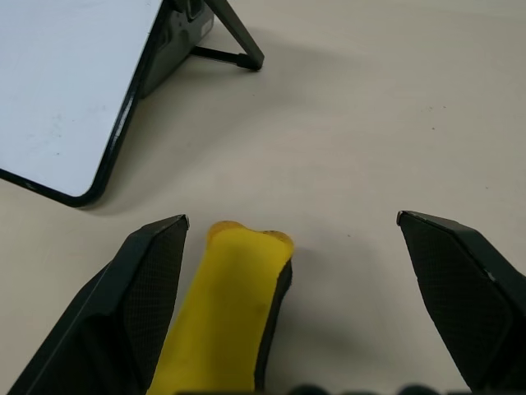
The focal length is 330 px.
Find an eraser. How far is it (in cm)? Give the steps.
Position in the image: (221, 304)
Edge pixels: (182, 305), (274, 329)
Span in the image = sqrt((274 - 182)**2 + (329 - 305)**2) = 95 px
Real span ~ 3.6 cm
Distance from the camera = focal length * real span / span in the image = 330 * 3.6 / 95 = 12.5 cm
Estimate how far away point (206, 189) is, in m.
0.168
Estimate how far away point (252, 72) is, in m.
0.229
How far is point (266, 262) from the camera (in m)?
0.124
